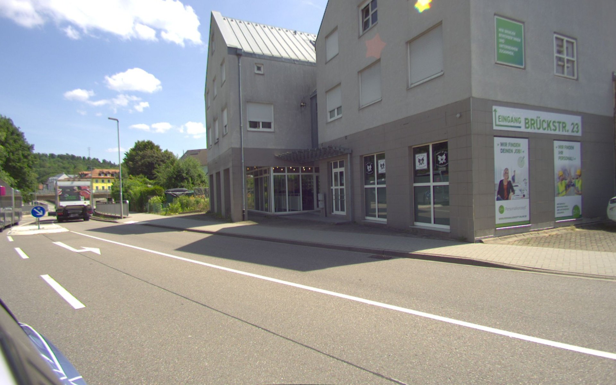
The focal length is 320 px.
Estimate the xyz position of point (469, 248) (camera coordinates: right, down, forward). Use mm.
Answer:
(3935, 1307, 7583)

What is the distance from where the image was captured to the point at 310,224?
14.1 metres

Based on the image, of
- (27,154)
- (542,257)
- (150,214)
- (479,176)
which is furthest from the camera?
(27,154)

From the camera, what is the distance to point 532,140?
9.24m

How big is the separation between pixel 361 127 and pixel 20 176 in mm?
69327

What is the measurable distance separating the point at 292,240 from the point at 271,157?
24.8 feet

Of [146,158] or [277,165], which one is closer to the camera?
[277,165]

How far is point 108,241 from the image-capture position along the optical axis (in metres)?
12.3

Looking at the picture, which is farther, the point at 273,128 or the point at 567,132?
the point at 273,128

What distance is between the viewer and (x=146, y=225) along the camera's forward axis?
777 inches

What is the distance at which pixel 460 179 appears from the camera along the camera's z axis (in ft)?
28.2

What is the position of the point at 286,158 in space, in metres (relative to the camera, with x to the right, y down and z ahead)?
(-0.90, -1.67, 16.78)

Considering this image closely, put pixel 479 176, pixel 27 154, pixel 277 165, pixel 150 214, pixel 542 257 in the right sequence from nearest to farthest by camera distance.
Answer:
pixel 542 257 < pixel 479 176 < pixel 277 165 < pixel 150 214 < pixel 27 154

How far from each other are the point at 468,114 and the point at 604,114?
21.1 feet

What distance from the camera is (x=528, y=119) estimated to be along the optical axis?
9125 millimetres

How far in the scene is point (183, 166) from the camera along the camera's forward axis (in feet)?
134

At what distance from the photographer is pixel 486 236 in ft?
27.3

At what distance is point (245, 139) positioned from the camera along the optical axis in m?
16.4

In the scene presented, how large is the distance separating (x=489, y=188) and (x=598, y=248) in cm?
248

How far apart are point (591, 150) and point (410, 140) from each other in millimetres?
6063

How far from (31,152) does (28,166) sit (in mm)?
3926

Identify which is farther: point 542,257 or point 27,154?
point 27,154

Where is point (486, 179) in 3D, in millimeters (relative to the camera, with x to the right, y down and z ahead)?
(4843, -311, 8450)
